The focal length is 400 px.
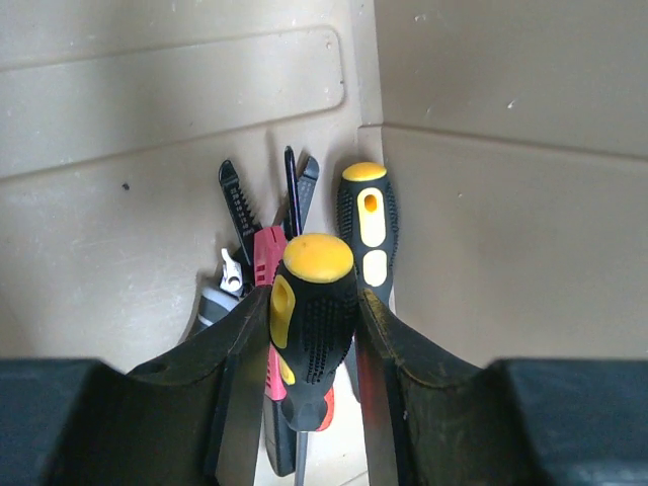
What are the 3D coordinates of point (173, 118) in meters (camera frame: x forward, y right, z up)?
(0.164, -0.060, 0.053)

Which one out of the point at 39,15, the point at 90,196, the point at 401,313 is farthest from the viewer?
the point at 401,313

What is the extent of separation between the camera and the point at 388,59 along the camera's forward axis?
0.589 ft

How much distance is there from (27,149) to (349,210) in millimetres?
132

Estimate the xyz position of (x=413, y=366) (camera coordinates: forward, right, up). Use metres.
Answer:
(0.075, 0.018, -0.022)

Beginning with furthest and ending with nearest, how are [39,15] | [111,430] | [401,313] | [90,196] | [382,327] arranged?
1. [401,313]
2. [90,196]
3. [39,15]
4. [382,327]
5. [111,430]

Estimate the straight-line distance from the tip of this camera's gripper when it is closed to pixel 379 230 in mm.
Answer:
59

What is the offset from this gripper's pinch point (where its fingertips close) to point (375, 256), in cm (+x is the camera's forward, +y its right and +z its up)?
(4.9, 3.0, 1.3)

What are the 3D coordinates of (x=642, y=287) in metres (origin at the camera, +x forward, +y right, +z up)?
(0.110, 0.091, -0.011)

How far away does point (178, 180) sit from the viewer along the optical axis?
0.568 feet

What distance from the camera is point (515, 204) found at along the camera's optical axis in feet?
0.462

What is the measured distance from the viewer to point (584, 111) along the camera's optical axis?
11.1 centimetres

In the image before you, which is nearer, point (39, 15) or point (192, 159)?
point (39, 15)

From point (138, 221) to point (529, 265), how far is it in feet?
0.519

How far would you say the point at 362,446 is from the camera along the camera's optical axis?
11.38 inches

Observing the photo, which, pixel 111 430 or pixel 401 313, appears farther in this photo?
pixel 401 313

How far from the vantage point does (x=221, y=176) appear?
0.174 metres

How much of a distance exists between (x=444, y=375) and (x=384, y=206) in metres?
0.128

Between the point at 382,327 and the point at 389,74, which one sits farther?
the point at 389,74

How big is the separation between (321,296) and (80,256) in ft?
0.377

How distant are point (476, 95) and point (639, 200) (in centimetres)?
6.4

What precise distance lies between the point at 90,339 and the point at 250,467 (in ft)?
0.392

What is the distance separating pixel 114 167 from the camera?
6.33 inches

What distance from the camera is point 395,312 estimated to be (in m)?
0.243

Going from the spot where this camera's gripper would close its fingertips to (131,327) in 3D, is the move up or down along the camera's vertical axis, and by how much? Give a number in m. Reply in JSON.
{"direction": "down", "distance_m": 0.020}

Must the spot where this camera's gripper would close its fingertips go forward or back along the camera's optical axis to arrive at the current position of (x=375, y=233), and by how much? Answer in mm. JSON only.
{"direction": "forward", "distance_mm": 43}

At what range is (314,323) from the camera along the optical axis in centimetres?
11.8
